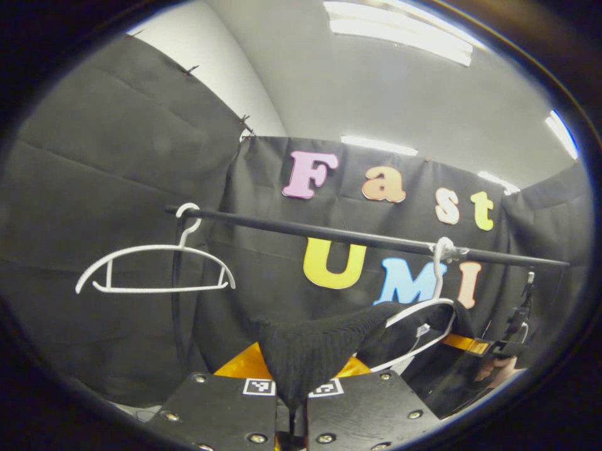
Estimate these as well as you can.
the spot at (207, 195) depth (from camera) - 108 cm
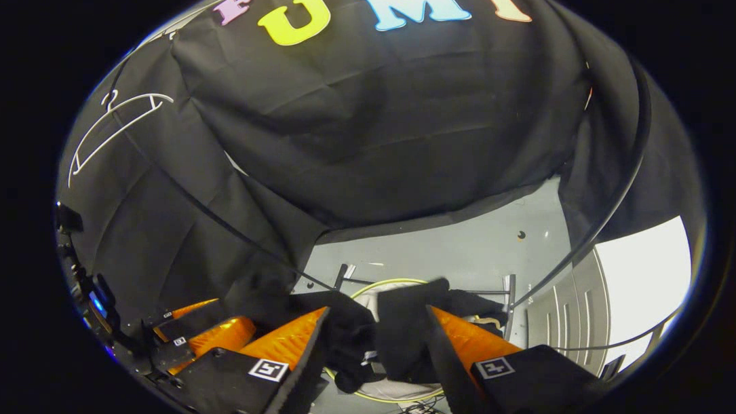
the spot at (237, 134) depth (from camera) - 70 cm
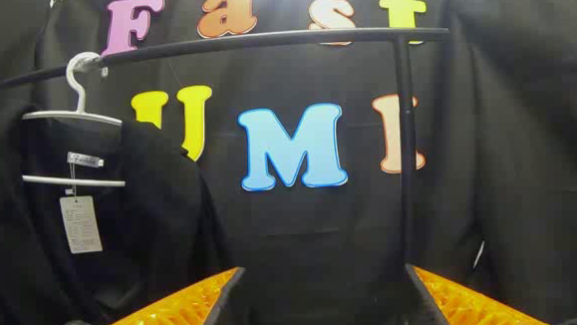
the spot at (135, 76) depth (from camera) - 112 cm
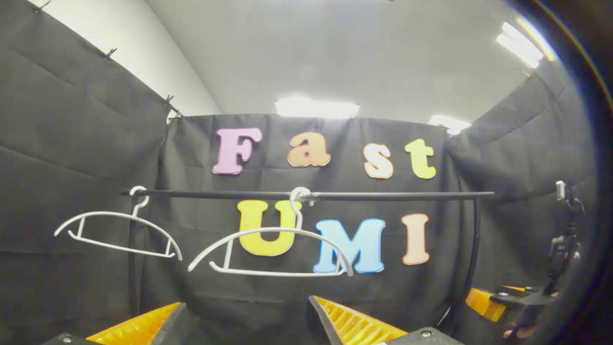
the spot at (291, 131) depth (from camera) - 139 cm
